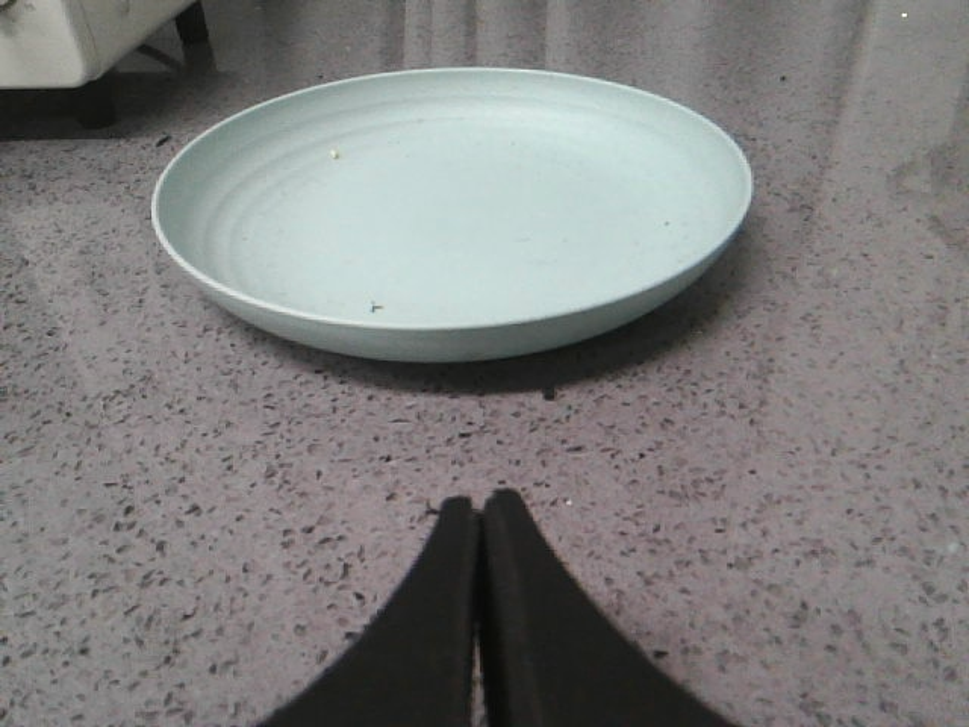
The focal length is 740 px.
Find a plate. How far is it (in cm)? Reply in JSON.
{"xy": [442, 212], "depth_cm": 28.1}
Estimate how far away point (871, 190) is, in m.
0.30
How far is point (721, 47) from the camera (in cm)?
45.3
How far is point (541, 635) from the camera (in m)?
0.07
